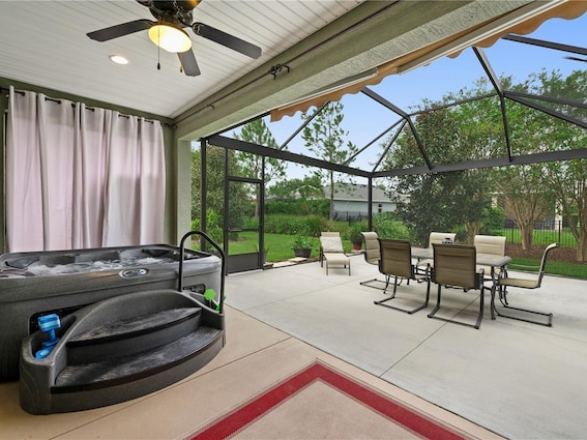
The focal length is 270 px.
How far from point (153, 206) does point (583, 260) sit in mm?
8955

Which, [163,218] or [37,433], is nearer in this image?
[37,433]

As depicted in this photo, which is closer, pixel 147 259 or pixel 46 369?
pixel 46 369

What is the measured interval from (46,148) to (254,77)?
2.79m

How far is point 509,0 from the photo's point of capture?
1.62m

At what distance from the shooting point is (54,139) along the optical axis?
367 cm

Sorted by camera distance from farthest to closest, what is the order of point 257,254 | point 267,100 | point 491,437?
point 257,254 > point 267,100 > point 491,437

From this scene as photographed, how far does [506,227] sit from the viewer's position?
6.90 m

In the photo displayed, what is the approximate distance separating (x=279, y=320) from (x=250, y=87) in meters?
2.83

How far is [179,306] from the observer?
251 cm

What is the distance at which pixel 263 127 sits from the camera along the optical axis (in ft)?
21.8

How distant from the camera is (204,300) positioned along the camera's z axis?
276 cm

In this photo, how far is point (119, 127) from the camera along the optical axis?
4.23 metres

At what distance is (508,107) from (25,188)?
8355 millimetres

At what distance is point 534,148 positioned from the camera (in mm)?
6052

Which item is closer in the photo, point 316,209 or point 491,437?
point 491,437

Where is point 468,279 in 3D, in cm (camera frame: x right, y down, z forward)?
(211, 71, 323)

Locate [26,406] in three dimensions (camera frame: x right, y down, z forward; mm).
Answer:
(-1642, 1149, 1728)

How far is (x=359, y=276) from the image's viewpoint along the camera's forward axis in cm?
557

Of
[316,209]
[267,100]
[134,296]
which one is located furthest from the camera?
[316,209]

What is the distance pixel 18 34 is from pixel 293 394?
389 centimetres

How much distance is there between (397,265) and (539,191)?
5.24 m

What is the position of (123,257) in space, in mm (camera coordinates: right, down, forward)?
(-2335, 515, 3833)
